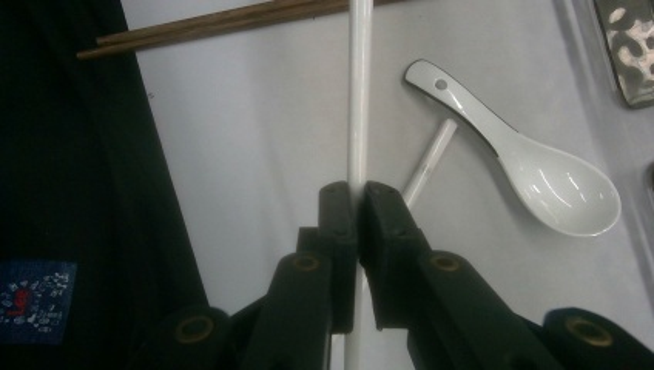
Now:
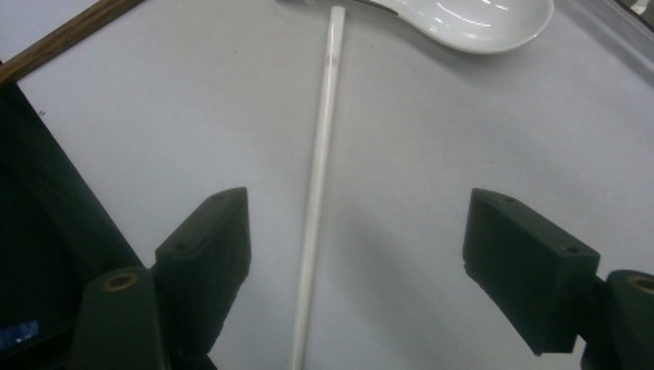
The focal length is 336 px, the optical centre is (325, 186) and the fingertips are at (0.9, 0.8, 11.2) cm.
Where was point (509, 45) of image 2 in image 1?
[574, 232]
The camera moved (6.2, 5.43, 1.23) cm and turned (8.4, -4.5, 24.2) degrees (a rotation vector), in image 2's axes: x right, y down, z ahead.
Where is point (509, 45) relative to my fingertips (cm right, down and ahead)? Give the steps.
In image 1: (574, 232)
Lens distortion: small
Corrected for the turn = (574, 232) rotated by (-8.4, 4.5, -24.2) degrees = (626, 165)
Disparity in y = 165 − 45 = 120 px
Pixels from centre = 165 − 186 = -21 px
Depth = (focal length × move down − pixels from centre × move ahead) ÷ disparity = (336 × 5.43 − (-21) × 1.23) ÷ 120 = (1824.48 − (-25.83)) ÷ 120 = 1850.31 ÷ 120 = 15.4 cm
Right of the camera = (x − centre x) × depth ÷ focal length = (509 − 325) × 15.4 ÷ 336 = 8.4 cm
Down from the camera = (y − centre y) × depth ÷ focal length = (45 − 186) × 15.4 ÷ 336 = -6.5 cm
From the fingertips = (right, down, depth) − fingertips = (8.4, -6.5, 15.4) − (0.9, 0.8, 11.2) = (7.5, -7.3, 4.2) cm
Would closing now pinch that exact spot? no
